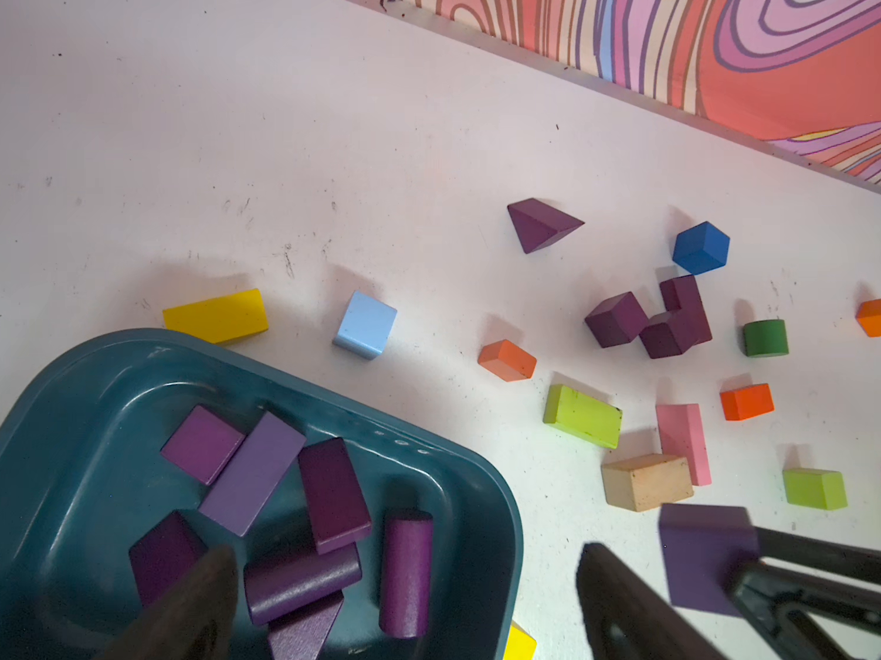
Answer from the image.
gap fingertips the storage bin at [505, 523] ... 14.4 centimetres
gap fingertips the prism at [541, 221] ... 27.0 centimetres
gap fingertips the purple brick at [705, 558] ... 12.4 centimetres
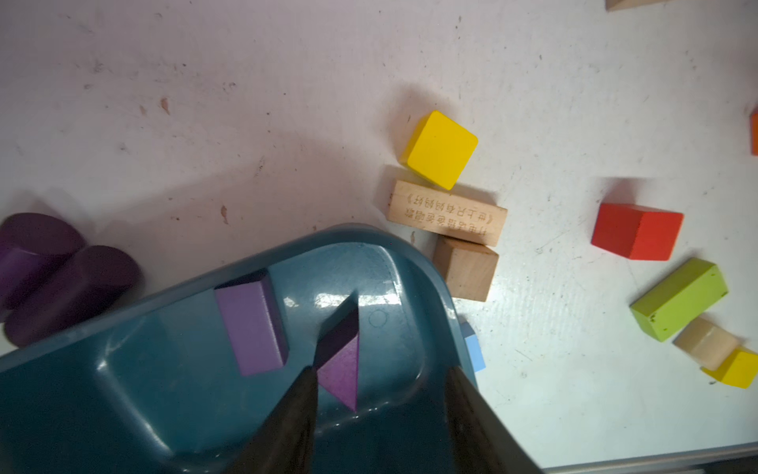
gap fingertips the wooden cube at [465, 269] ... 8.6 centimetres
gap fingertips the cuboid at [250, 329] ... 11.1 centimetres
gap fingertips the triangular prism at [340, 369] ... 8.3 centimetres
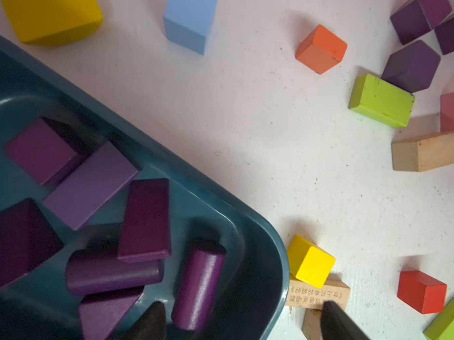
gap fingertips the printed wooden block at [316, 294] ... 14.9 centimetres
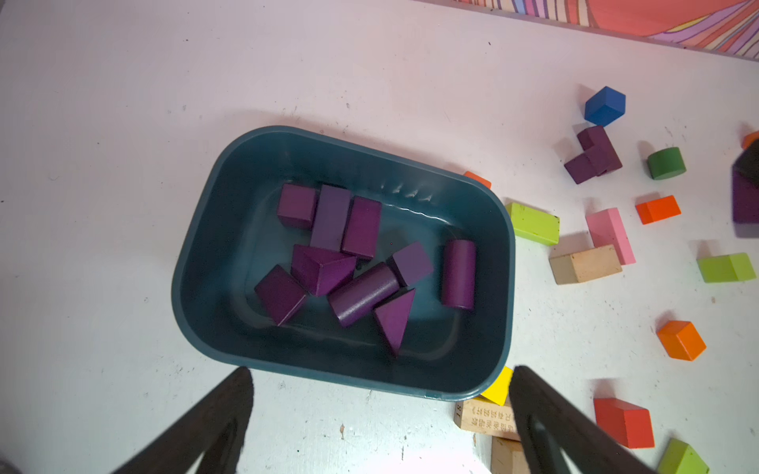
gap fingertips the teal storage bin at [492, 328] ... 15.6 centimetres
